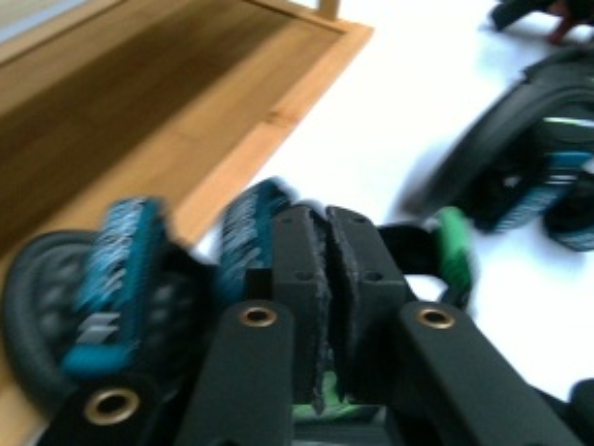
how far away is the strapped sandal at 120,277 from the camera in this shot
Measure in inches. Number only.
6
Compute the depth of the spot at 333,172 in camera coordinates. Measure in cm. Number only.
29
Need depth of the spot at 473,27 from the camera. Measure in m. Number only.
0.44
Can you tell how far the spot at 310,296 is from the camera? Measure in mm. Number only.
80
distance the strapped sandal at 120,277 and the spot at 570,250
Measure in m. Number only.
0.25
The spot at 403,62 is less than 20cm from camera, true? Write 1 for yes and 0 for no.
0
